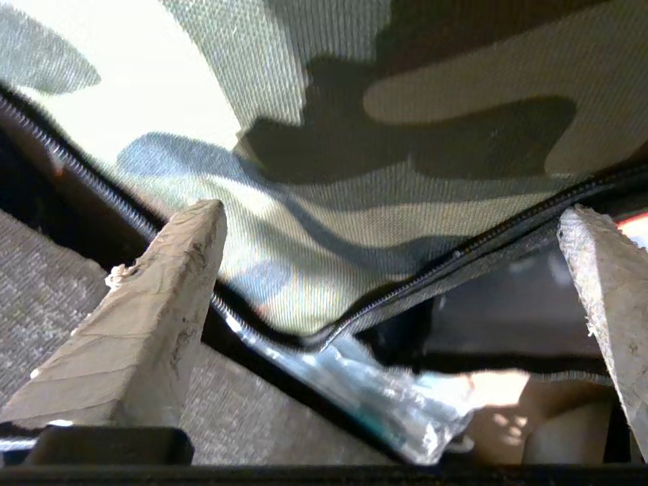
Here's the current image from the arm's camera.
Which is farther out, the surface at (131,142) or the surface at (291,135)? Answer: the surface at (131,142)
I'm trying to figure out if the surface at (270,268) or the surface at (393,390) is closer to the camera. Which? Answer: the surface at (270,268)
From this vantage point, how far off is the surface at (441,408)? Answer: 57.9 cm
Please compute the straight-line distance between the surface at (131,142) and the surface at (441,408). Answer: 55.2 cm
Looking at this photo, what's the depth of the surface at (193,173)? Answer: 14.4 cm
